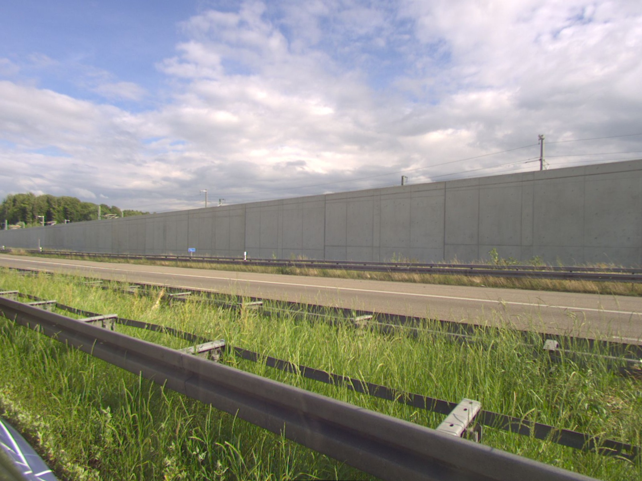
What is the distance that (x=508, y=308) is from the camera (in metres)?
10.7

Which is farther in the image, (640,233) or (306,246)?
(306,246)

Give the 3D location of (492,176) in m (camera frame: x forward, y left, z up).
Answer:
(23.38, -10.12, 3.67)

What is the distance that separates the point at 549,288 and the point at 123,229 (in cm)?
5367

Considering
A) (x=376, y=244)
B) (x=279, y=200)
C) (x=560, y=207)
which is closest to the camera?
(x=560, y=207)

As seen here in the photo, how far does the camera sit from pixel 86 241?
209ft

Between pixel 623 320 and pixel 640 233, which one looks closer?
pixel 623 320

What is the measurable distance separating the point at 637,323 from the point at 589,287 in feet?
24.9

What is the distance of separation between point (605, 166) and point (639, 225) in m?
3.21

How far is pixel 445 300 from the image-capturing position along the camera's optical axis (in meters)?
12.3

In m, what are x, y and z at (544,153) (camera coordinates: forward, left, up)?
(40.51, -22.83, 8.62)

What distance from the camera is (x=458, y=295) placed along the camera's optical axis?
537 inches

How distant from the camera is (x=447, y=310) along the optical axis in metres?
10.3

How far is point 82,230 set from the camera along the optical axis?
6520 centimetres

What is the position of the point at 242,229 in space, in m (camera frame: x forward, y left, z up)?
(38.53, 7.46, 1.01)

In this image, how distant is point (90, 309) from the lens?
636cm

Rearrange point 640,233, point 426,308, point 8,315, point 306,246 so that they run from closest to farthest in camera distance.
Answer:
point 8,315
point 426,308
point 640,233
point 306,246

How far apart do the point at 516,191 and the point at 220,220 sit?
2815cm

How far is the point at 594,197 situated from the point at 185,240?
38296 millimetres

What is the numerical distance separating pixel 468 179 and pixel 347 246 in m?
10.0

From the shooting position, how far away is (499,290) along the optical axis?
16.2m

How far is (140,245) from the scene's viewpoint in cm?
5199

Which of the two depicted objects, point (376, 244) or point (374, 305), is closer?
point (374, 305)
